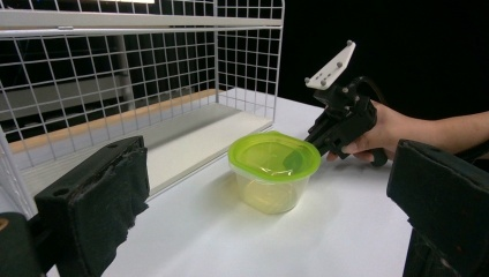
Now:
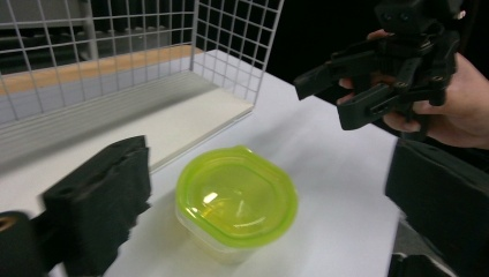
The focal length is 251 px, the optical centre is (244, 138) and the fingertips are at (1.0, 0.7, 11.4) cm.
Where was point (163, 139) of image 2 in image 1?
[200, 148]
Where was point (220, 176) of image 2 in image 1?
[259, 149]
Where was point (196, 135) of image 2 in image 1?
[227, 143]
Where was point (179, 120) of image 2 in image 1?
[211, 135]
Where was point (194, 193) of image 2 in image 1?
[241, 159]
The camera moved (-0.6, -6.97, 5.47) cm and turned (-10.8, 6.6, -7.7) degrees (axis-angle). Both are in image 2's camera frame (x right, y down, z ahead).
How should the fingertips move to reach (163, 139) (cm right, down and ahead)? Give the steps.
Same point in image 1: (200, 148)
Lens distortion: small
With the camera's turn undone = (200, 148) rotated by (10.8, -6.6, 7.7) degrees = (171, 92)
Shift in y = 92 - 139 = -47 px
Pixels from centre = 92 - 138 = -46 px
Depth = (focal length * move down - pixels from centre * move ahead) / shift = (251 * (-6.97) - (-46) * 5.47) / (-47) = (-1749.47 - (-251.62)) / (-47) = -1497.85 / (-47) = 31.9 cm
Right of the camera ≈ -10.4 cm
Down from the camera ≈ 0.0 cm
Offset = (right, down, depth) - fingertips = (-10.4, 0.0, 31.9) - (1.0, 0.7, 11.4) = (-11.4, -0.7, 20.5) cm
Is that point where the fingertips would close? no
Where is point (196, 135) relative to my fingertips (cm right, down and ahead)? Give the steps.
Same point in image 1: (227, 143)
Lens distortion: small
With the camera's turn undone = (227, 143) rotated by (10.8, -6.6, 7.7) degrees = (200, 91)
Shift in y = 91 - 135 = -44 px
Pixels from centre = 91 - 138 = -47 px
Depth = (focal length * move down - pixels from centre * move ahead) / shift = (251 * (-6.97) - (-47) * 5.47) / (-44) = (-1749.47 - (-257.09)) / (-44) = -1492.38 / (-44) = 33.9 cm
Right of the camera = (x - centre x) * depth / focal length = (196 - 244) * 33.9 / 251 = -6.5 cm
Down from the camera = (y - centre y) * depth / focal length = (135 - 138) * 33.9 / 251 = -0.4 cm
Offset = (right, down, depth) - fingertips = (-6.5, -0.4, 33.9) - (1.0, 0.7, 11.4) = (-7.5, -1.1, 22.5) cm
Is that point where the fingertips would close? no
